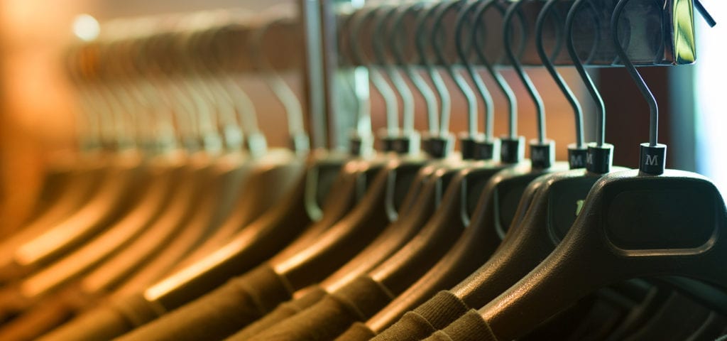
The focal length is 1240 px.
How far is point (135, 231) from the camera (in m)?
0.79
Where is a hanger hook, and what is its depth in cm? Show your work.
Pixel: (280, 89)
Edge pixels: (259, 28), (304, 153)
Apparent size = sqrt((304 - 259)^2 + (153 - 28)^2) = 133 px
True size: about 8.5 cm
Distance from the camera = focal length * true size / apparent size = 1240 * 8.5 / 133 = 79.2 cm
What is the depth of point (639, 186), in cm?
52.9
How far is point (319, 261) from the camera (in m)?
0.64
